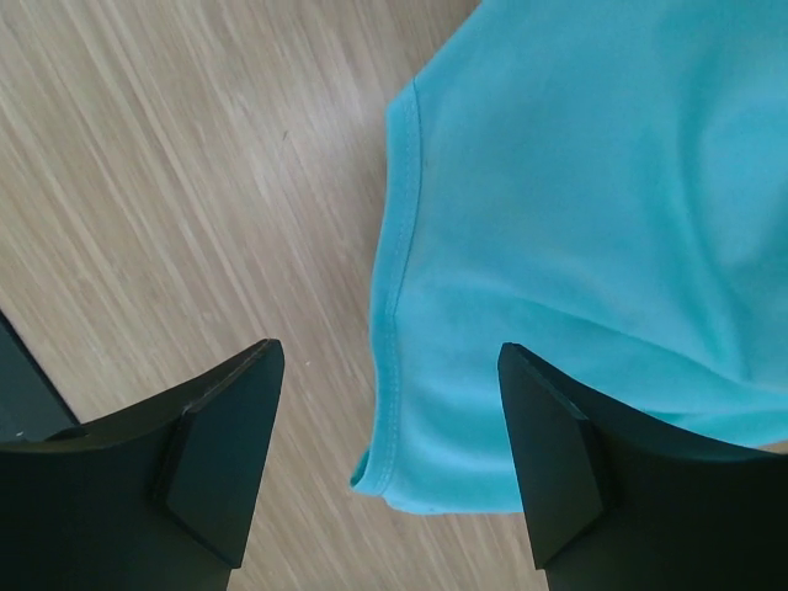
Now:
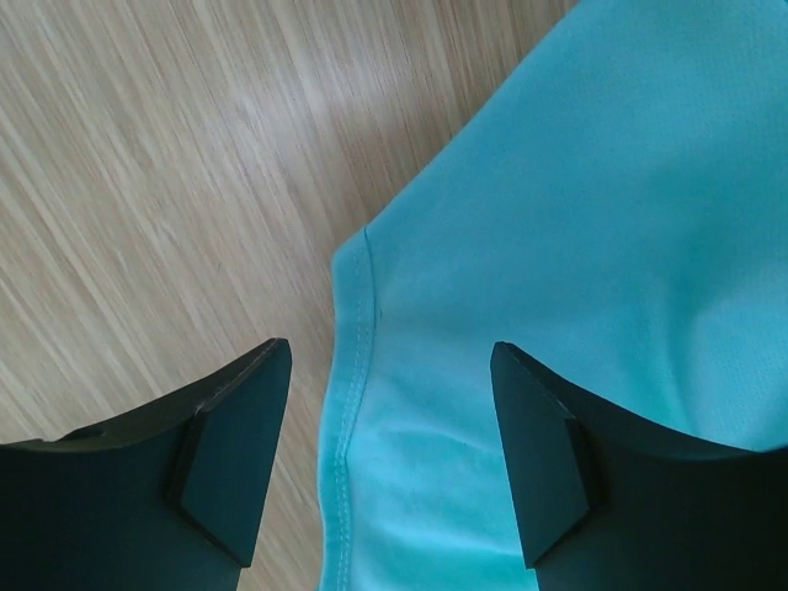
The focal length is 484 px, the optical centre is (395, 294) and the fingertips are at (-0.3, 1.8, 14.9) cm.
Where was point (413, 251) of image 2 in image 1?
[456, 99]
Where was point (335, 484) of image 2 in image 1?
[385, 338]
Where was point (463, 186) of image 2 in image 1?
[496, 38]
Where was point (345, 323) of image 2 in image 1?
[396, 171]
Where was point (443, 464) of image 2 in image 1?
[486, 320]
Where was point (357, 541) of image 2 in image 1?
[405, 396]
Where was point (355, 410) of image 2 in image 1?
[403, 263]
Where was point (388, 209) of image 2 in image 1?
[433, 62]
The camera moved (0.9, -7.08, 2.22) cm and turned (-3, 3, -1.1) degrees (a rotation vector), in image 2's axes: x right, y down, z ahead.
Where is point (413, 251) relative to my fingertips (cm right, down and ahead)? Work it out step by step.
Match in image 1: (456, 99)
Lens distortion: small
Corrected for the turn = (456, 99) rotated by (3, -3, 1.1) degrees = (436, 71)
Disparity in y = 71 - 251 = -180 px
Pixels from centre = 71 - 294 = -223 px
Depth = (focal length · move down - pixels from centre · move ahead) / disparity = (484 · (-7.08) - (-223) · 2.22) / (-180) = (-3426.72 - (-495.06)) / (-180) = -2931.66 / (-180) = 16.3 cm
Right of the camera = (x - centre x) · depth / focal length = (413 - 395) · 16.3 / 484 = 0.6 cm
Down from the camera = (y - centre y) · depth / focal length = (251 - 294) · 16.3 / 484 = -1.4 cm
From the fingertips = (right, down, depth) - fingertips = (0.6, -1.4, 16.3) - (-0.3, 1.8, 14.9) = (0.9, -3.2, 1.4) cm
Between the fingers? no
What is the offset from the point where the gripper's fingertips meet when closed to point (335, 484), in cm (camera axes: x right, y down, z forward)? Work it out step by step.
Match in image 1: (385, 338)
Lens distortion: small
Corrected for the turn = (385, 338) rotated by (3, -3, 1.1) degrees = (359, 312)
Disparity in y = 312 - 484 = -172 px
Pixels from centre = 312 - 294 = 18 px
Depth = (focal length · move down - pixels from centre · move ahead) / disparity = (484 · (-7.08) - 18 · 2.22) / (-172) = (-3426.72 - 39.96) / (-172) = -3466.68 / (-172) = 20.2 cm
Right of the camera = (x - centre x) · depth / focal length = (335 - 395) · 20.2 / 484 = -2.5 cm
Down from the camera = (y - centre y) · depth / focal length = (484 - 294) · 20.2 / 484 = 7.9 cm
From the fingertips = (right, down, depth) - fingertips = (-2.5, 7.9, 20.2) - (-0.3, 1.8, 14.9) = (-2.2, 6.1, 5.3) cm
Between the fingers? no
